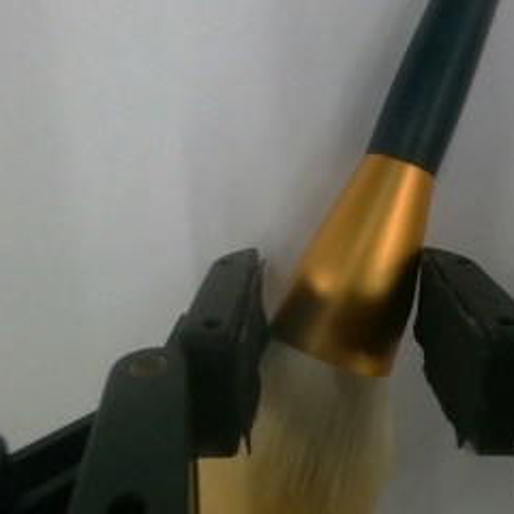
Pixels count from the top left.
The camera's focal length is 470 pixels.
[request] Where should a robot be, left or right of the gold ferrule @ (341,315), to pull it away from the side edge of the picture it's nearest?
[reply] left
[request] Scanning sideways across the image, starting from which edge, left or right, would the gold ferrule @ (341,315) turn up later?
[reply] left
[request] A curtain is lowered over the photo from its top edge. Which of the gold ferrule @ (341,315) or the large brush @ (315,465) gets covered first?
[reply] the gold ferrule
